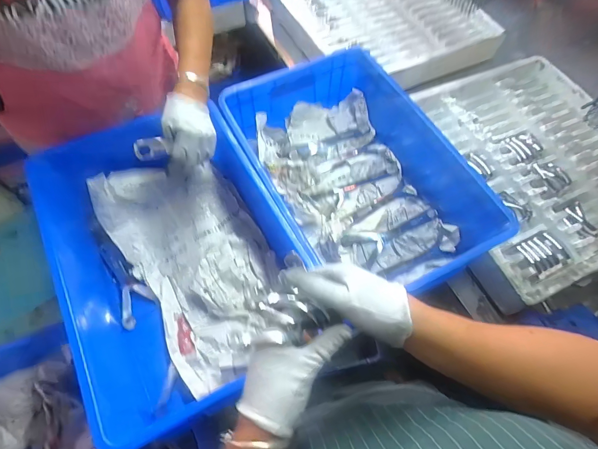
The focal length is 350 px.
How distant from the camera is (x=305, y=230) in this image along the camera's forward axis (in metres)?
0.72

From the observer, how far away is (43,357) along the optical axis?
0.70 m

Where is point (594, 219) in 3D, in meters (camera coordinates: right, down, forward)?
(0.649, -0.011, 0.759)

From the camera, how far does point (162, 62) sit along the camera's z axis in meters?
0.69

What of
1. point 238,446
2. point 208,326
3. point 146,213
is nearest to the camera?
point 238,446

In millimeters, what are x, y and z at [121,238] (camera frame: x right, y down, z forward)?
(-369, 29, 719)

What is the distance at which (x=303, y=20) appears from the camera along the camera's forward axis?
3.393 feet

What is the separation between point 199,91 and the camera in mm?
593

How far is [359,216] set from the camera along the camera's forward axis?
70.8 cm

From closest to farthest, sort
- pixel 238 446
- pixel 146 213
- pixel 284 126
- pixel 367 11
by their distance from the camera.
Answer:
pixel 238 446
pixel 146 213
pixel 284 126
pixel 367 11

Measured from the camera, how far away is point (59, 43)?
1.527 feet

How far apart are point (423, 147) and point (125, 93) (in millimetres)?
583

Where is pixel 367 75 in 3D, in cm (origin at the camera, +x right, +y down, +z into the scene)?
(14.8, -32.4, 75.1)

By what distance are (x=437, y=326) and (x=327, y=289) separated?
4.03 inches

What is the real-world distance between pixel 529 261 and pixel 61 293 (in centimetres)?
83.0

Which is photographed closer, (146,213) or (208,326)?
(208,326)

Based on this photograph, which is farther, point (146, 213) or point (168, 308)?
point (146, 213)

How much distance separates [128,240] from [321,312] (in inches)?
21.68

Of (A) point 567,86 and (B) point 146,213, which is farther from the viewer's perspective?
(A) point 567,86

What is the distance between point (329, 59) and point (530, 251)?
1.907ft

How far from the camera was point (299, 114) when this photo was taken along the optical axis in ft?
2.69

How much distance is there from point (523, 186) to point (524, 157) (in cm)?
10.2

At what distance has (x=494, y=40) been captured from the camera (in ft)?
3.17
